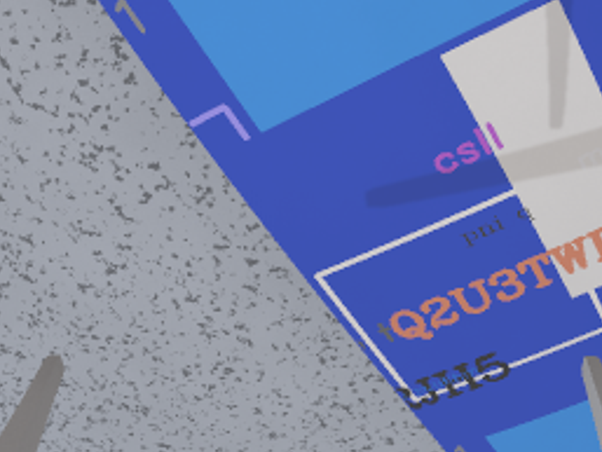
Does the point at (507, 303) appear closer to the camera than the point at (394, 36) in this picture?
No.
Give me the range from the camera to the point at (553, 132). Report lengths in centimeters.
15.2 cm.
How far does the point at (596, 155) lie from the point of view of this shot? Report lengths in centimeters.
15.5 cm.
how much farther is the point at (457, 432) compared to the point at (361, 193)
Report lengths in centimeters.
4.6 cm.
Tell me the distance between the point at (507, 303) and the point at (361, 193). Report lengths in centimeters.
4.7 cm.
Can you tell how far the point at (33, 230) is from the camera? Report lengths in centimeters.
21.4 cm.
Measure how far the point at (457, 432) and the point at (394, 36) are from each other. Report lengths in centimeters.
11.9 cm.
